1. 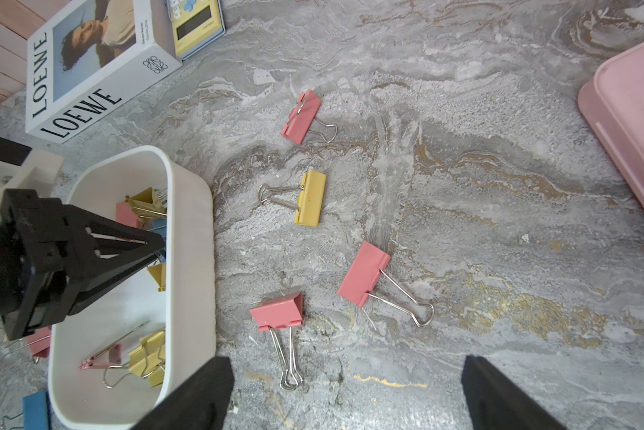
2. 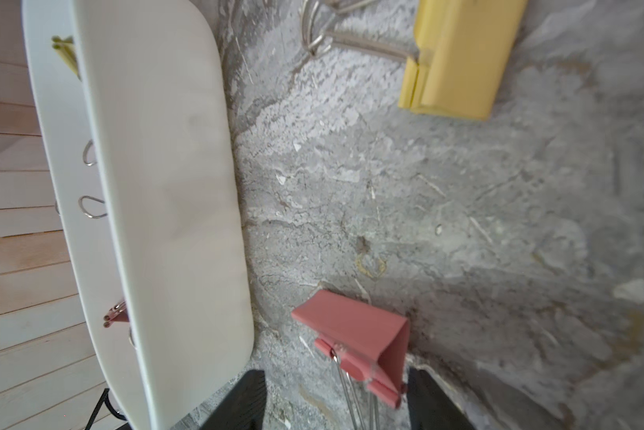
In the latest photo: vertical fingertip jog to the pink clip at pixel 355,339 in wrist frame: up 13 mm
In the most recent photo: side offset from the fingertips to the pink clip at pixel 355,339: right 6 mm
